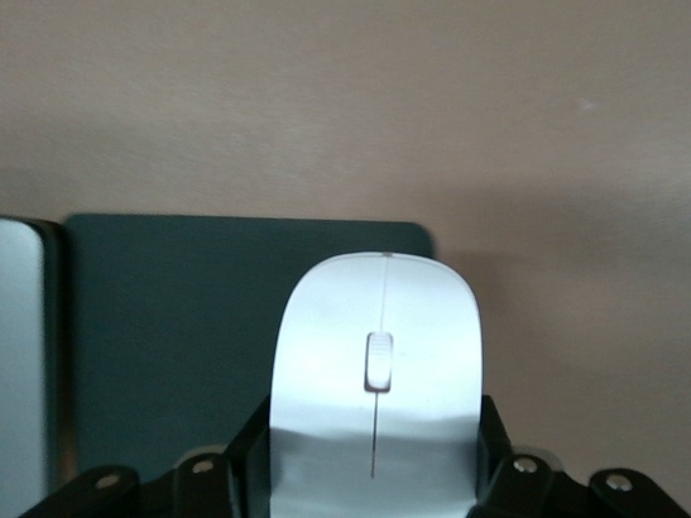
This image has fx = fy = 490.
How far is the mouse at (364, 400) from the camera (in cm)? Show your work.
Actual size ≈ 5.4 cm
Edge pixels: (270, 400), (480, 400)
Size in pixels = 480 - 270 = 210 px
Distance from the camera = focal length * actual size / size in pixels = 490 * 5.4 / 210 = 12.6 cm
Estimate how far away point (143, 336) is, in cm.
21.0
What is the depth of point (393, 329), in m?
0.126
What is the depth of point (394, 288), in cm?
12.9
